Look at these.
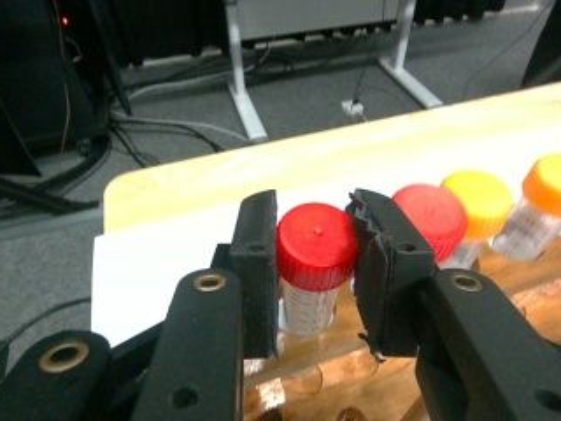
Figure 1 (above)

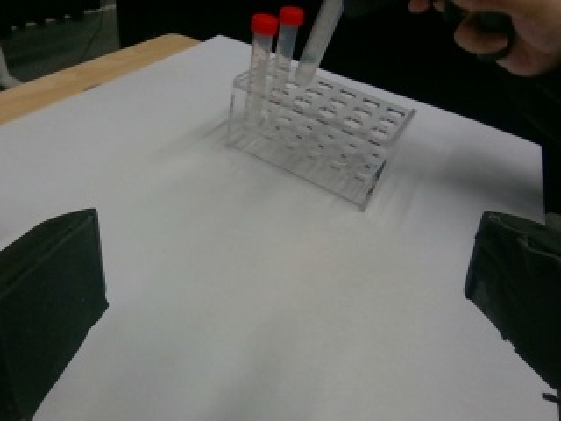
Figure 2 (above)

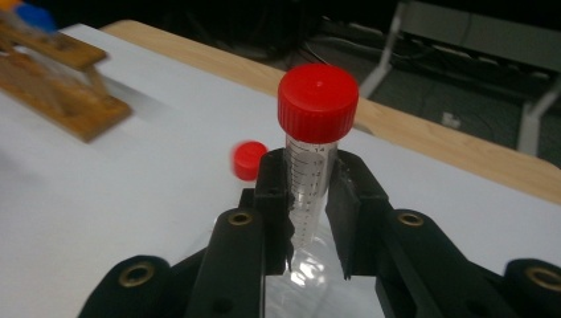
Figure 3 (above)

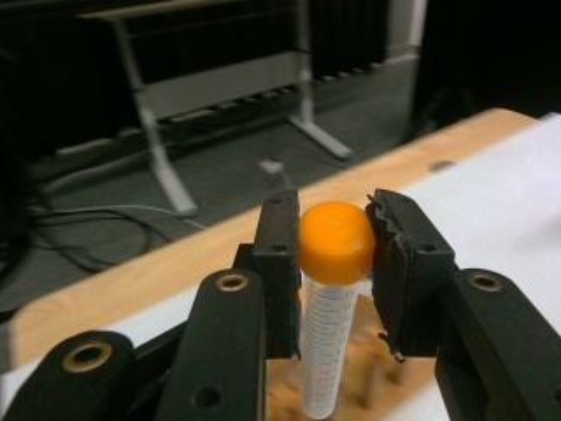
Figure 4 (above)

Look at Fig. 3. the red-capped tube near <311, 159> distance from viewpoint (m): 0.078
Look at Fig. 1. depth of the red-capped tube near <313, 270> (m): 0.087
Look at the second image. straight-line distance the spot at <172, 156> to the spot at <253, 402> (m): 0.236
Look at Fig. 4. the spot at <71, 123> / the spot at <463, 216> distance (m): 1.939
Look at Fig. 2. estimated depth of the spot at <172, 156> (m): 0.360
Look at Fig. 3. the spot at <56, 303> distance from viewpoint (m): 0.216
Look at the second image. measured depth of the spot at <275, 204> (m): 0.338
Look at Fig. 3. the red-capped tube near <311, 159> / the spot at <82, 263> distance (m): 0.251
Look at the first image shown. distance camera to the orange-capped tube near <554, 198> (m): 0.117
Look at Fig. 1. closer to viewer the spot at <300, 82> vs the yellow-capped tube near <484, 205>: yellow-capped tube near <484, 205>
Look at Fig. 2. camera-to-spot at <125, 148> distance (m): 0.357
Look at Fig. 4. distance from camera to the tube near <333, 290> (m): 0.092
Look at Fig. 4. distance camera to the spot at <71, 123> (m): 1.871
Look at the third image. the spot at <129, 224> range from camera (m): 0.263
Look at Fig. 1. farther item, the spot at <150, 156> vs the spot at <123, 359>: spot at <150, 156>
